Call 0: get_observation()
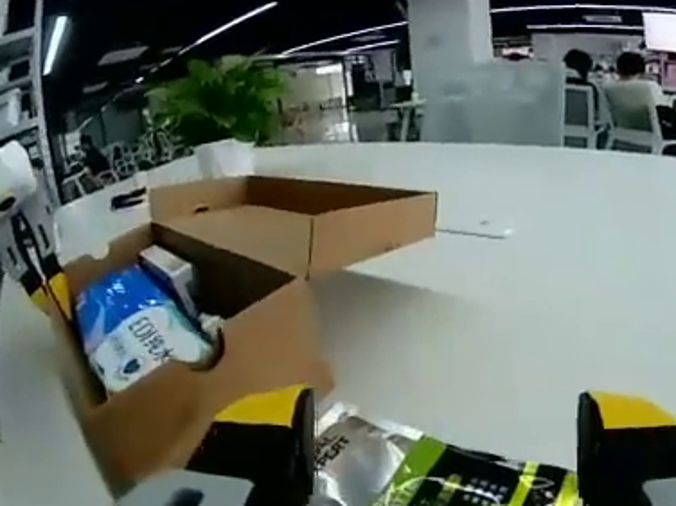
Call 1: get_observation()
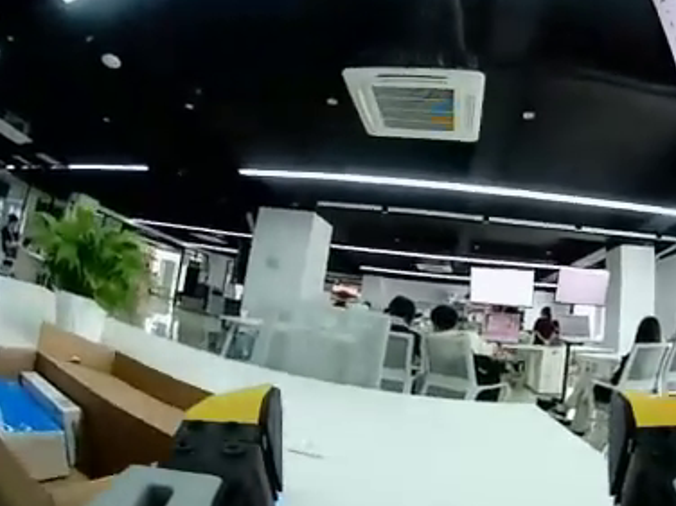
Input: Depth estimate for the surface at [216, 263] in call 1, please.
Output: 5.801m.
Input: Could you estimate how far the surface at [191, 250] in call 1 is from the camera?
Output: 5.722m.
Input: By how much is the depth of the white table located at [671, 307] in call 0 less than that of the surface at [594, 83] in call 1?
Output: 1.828m.
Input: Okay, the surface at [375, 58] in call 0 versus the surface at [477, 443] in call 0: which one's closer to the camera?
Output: The surface at [477, 443] in call 0.
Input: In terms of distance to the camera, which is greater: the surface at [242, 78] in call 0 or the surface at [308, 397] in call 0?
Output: The surface at [242, 78] in call 0.
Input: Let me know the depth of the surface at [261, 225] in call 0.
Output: 0.383m.
